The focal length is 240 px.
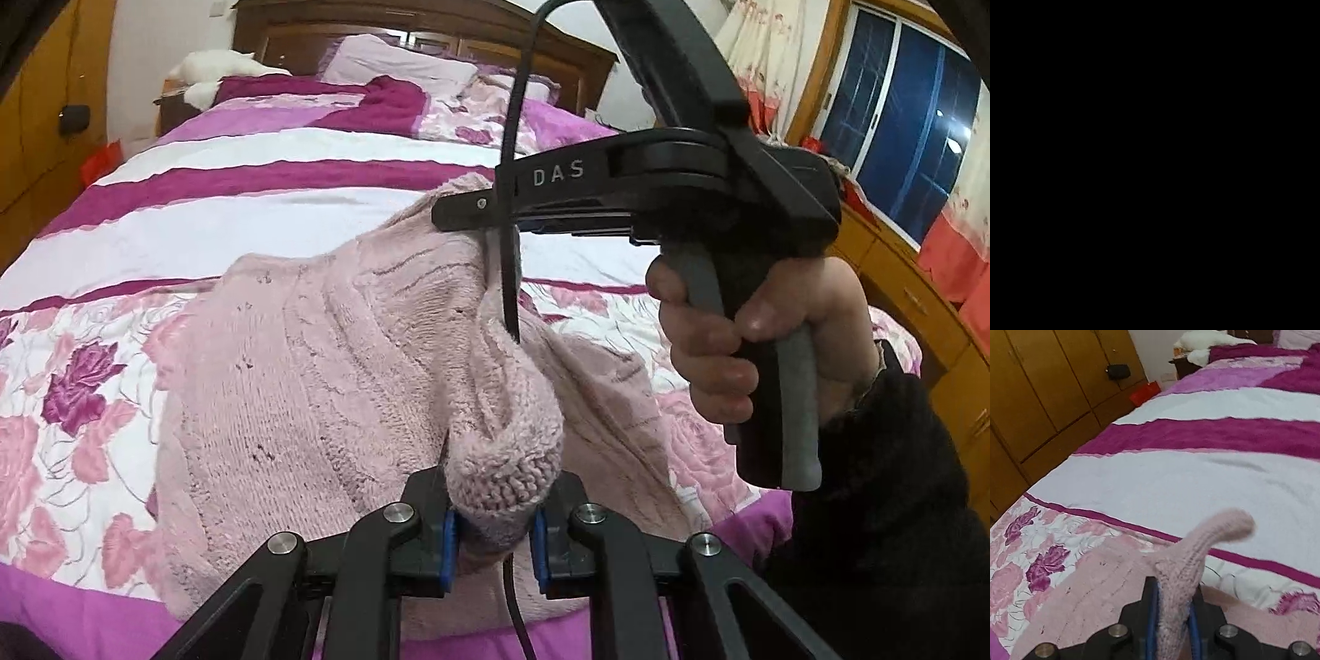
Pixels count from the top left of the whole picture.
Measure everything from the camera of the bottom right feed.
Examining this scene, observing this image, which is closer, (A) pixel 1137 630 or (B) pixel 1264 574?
(A) pixel 1137 630

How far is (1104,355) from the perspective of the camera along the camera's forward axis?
1941 mm

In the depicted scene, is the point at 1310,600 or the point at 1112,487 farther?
the point at 1112,487

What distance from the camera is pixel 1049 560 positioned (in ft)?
1.14

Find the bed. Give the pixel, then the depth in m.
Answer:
[1296, 490], 0.280 m

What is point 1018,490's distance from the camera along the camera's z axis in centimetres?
171.6

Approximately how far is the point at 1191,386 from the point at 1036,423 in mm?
1294

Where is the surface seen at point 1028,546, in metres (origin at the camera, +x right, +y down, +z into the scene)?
(-0.248, 0.093, 0.406)

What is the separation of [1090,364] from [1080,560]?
206.1cm

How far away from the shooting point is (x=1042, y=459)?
1.75m

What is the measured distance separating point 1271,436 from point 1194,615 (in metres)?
0.41

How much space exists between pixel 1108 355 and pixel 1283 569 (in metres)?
2.33

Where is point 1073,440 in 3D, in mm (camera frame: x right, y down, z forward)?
(-692, -470, 1910)

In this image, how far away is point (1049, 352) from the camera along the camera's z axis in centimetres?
156.4

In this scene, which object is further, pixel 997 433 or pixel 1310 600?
pixel 997 433

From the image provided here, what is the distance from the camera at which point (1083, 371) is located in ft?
6.00

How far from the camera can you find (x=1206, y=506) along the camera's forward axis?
321 millimetres

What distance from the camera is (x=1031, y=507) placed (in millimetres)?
544
